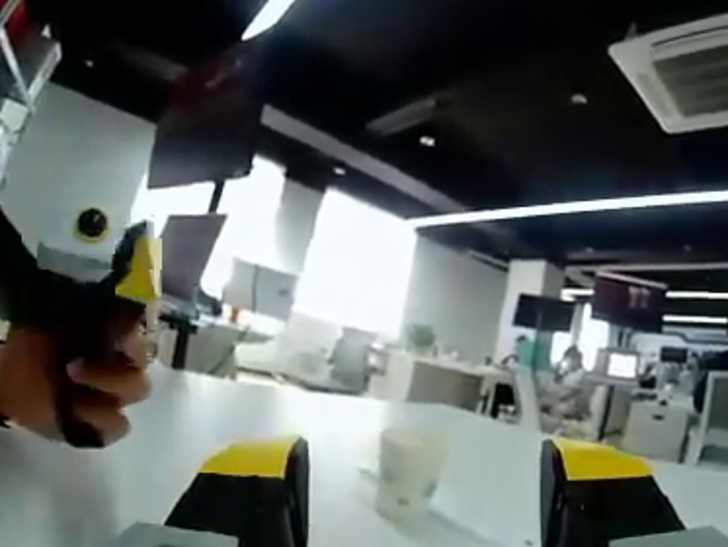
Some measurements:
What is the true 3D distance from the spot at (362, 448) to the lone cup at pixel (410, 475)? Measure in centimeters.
25
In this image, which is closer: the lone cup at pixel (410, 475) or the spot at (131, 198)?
lone cup at pixel (410, 475)
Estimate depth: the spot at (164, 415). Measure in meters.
0.49
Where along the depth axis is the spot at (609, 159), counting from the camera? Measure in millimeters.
3274
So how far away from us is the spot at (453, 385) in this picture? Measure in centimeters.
434
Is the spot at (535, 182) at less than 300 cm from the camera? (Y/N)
N
